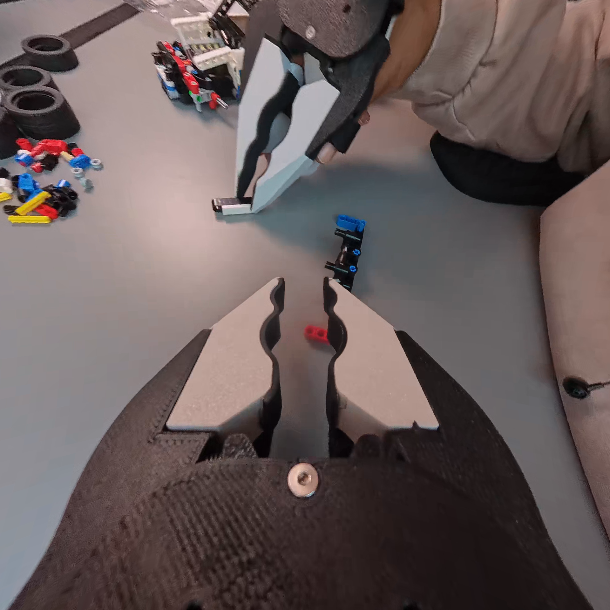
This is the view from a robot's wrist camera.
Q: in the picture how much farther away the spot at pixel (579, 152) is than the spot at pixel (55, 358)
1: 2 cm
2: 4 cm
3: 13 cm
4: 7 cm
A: 3
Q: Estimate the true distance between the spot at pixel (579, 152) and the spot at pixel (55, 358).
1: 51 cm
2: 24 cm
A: 1
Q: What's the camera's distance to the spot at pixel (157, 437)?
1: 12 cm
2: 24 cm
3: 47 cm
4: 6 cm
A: 4
